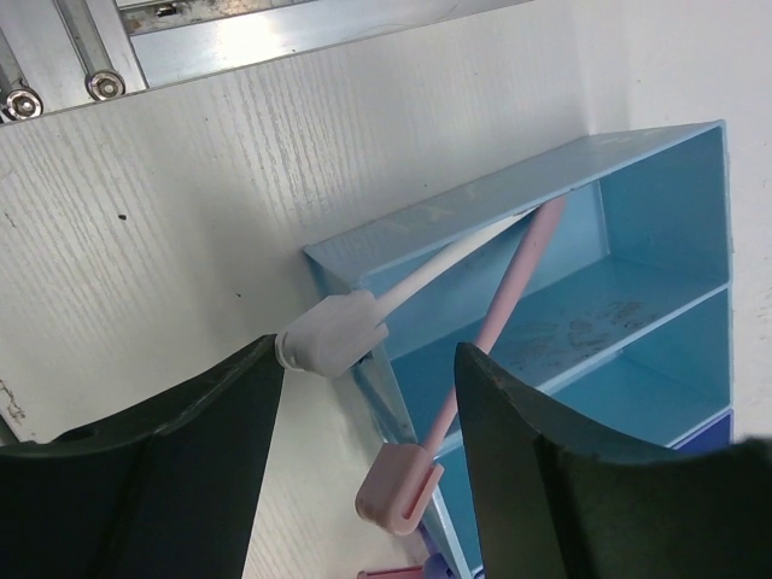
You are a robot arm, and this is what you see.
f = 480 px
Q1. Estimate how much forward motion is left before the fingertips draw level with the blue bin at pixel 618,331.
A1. 3.6 cm forward.

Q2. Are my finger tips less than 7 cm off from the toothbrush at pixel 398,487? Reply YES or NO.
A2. YES

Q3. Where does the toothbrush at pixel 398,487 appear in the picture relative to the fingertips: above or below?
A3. Below.

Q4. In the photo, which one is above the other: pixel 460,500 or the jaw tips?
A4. The jaw tips.

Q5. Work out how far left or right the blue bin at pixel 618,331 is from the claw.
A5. 10.5 cm right.

